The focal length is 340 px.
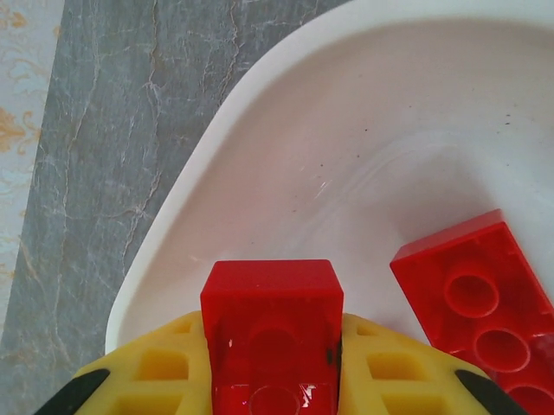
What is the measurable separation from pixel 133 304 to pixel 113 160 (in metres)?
0.089

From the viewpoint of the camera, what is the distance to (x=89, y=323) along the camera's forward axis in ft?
0.788

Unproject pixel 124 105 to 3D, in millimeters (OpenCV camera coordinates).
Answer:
(-84, -54, 182)

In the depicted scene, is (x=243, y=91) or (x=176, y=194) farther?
(x=176, y=194)

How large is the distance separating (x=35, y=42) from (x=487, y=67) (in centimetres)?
23.2

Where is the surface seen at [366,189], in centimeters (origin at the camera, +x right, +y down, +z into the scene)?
(2.9, -0.5, 11.5)

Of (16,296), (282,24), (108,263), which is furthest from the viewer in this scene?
(16,296)

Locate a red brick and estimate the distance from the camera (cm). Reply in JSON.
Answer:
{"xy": [270, 298], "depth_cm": 7.5}

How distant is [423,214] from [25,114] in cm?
24.5

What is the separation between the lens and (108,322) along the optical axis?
0.743 ft

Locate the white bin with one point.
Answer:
[286, 156]

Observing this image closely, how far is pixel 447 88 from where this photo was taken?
103mm

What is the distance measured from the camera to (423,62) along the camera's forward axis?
0.349 ft

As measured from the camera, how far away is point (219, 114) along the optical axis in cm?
15.1

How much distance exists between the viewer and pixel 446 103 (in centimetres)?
10.3

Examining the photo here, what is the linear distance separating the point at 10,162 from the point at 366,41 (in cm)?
24.4

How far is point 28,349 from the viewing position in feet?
0.988

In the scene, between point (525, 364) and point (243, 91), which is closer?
point (525, 364)

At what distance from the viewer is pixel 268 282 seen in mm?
79
